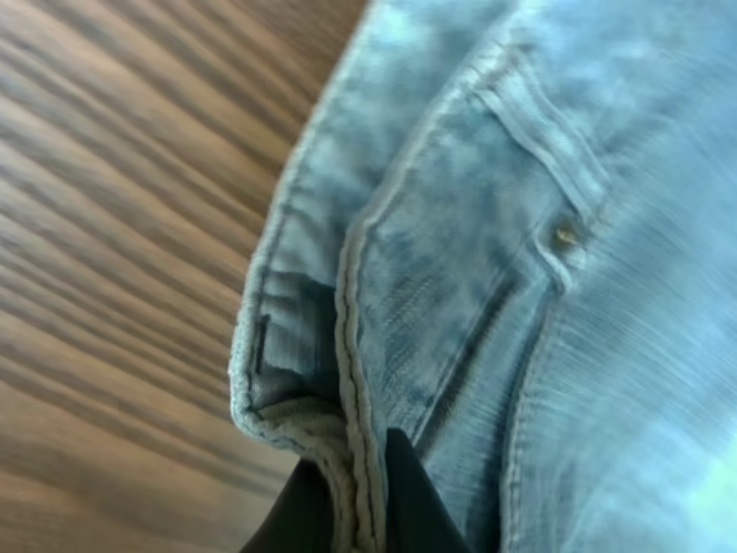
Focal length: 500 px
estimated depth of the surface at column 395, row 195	13 cm
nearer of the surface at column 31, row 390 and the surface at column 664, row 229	the surface at column 31, row 390
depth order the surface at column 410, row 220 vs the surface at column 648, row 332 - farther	the surface at column 648, row 332
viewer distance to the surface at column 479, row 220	14 cm
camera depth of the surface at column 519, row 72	12 cm
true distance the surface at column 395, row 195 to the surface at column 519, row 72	4 cm
